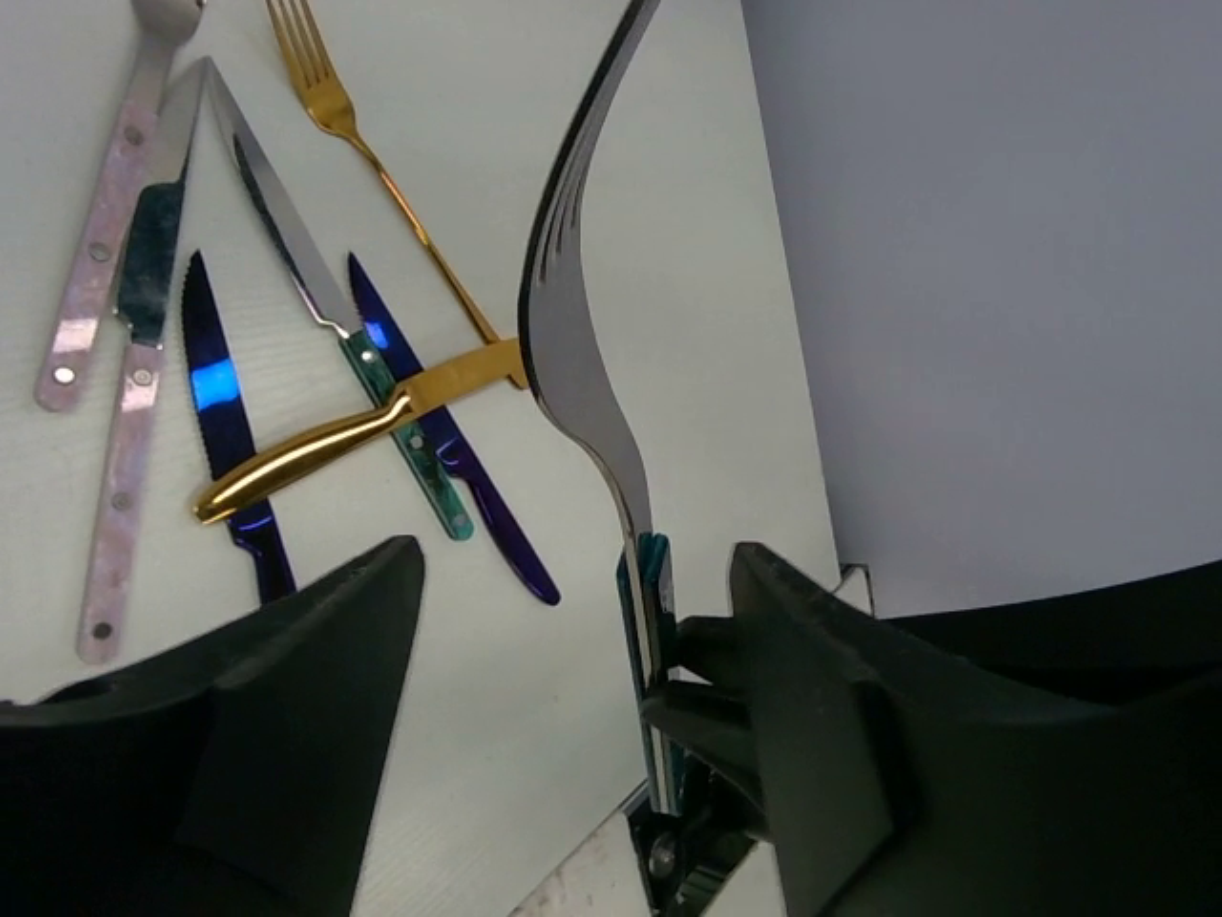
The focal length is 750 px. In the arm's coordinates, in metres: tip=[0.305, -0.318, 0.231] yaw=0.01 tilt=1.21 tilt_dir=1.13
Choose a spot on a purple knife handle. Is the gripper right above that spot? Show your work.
Purple knife handle: pixel (117, 526)
Spot straight below the gripper: (177, 552)
Gap right in the picture ≈ -0.022 m
Gap up in the picture ≈ 0.008 m
Picture right, in the arm's axes = (cos(yaw), sin(yaw)) = (cos(0.01), sin(0.01)) = (1.000, 0.010)
Picture up, in the arm's axes = (-sin(yaw), cos(yaw)) = (-0.010, 1.000)
Move = gap right * picture right + gap up * picture up = -0.022 * (1.000, 0.010) + 0.008 * (-0.010, 1.000) = (-0.022, 0.008) m
Target = tip + move = (0.305, -0.318) + (-0.022, 0.008) = (0.283, -0.310) m
Length of the move = sqrt((-0.022)^2 + 0.008^2) = 0.023 m
Lined up (within 0.02 m)? 0.023 >= 0.02, so no
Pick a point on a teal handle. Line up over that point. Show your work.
Teal handle: pixel (358, 348)
Spot straight below the gripper: (177, 552)
Gap right in the picture ≈ 0.067 m
Gap up in the picture ≈ 0.092 m
Picture right, in the arm's axes = (cos(yaw), sin(yaw)) = (cos(0.01), sin(0.01)) = (1.000, 0.010)
Picture up, in the arm's axes = (-sin(yaw), cos(yaw)) = (-0.010, 1.000)
Move = gap right * picture right + gap up * picture up = 0.067 * (1.000, 0.010) + 0.092 * (-0.010, 1.000) = (0.066, 0.093) m
Target = tip + move = (0.305, -0.318) + (0.066, 0.093) = (0.371, -0.225) m
Length of the move = sqrt(0.066^2 + 0.093^2) = 0.114 m
Lined up before the move (within 0.02 m)? 0.114 >= 0.02, so no
